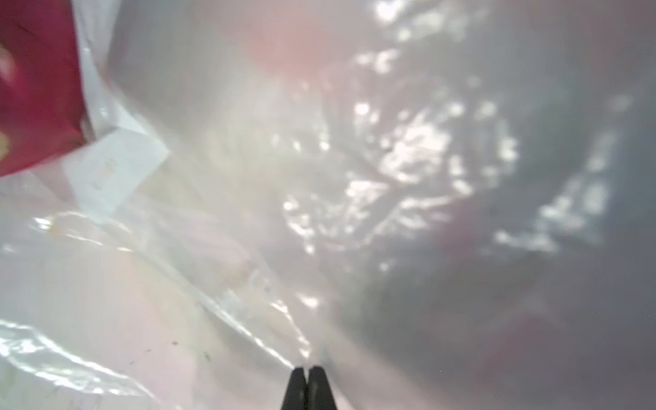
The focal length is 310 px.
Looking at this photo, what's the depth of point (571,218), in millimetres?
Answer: 86 millimetres
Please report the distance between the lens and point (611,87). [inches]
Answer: 3.2 inches
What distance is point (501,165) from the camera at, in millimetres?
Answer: 91 millimetres
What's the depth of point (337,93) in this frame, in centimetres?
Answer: 10.6 centimetres
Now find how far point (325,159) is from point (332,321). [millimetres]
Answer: 54 millimetres
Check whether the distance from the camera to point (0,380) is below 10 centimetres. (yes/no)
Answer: No
